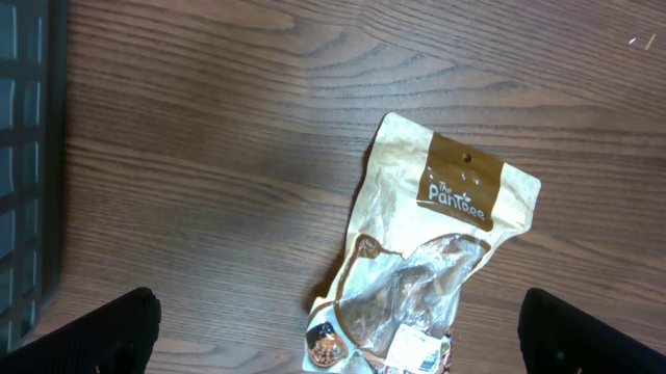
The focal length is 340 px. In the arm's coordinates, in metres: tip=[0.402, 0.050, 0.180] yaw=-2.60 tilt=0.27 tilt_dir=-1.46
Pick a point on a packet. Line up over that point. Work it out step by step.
Packet: pixel (447, 201)
Going straight down, the gripper lands at: (307, 181)
Error right in the image ~ 0.109 m
Error up in the image ~ -0.012 m
Image right, in the arm's axes = (cos(yaw), sin(yaw)) = (cos(-2.60), sin(-2.60)) = (-0.857, -0.516)
Image up, in the arm's axes = (-sin(yaw), cos(yaw)) = (0.516, -0.857)
Move = error right * image right + error up * image up = 0.109 * (-0.857, -0.516) + (-0.012) * (0.516, -0.857) = (-0.100, -0.046) m
Target = tip + move = (0.402, 0.050) + (-0.100, -0.046) = (0.302, 0.004) m
Length of the move = sqrt((-0.100)**2 + (-0.046)**2) = 0.110 m
Lined up already (within 0.02 m)? 0.110 >= 0.02, so no
